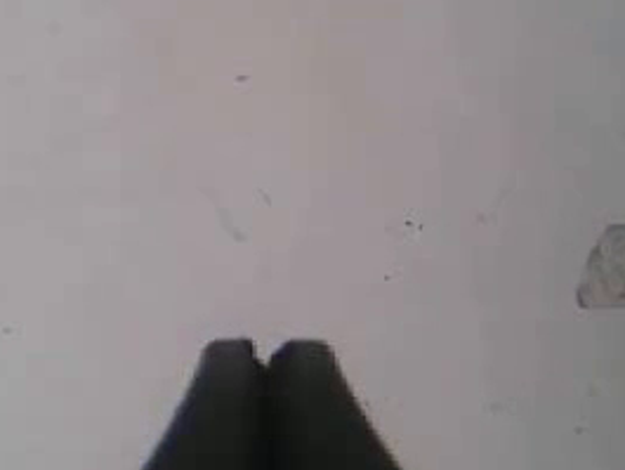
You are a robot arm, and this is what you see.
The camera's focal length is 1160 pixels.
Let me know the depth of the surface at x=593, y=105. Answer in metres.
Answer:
0.300 m or so.
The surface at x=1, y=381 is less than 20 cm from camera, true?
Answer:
Nope.
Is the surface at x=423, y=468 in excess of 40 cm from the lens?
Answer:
Nope.
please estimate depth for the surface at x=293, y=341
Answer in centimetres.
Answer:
Roughly 28.2 cm from the viewpoint.
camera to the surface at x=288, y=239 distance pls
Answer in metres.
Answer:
Approximately 0.287 m.
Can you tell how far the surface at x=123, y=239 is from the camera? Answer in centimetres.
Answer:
28.3 cm from the camera.
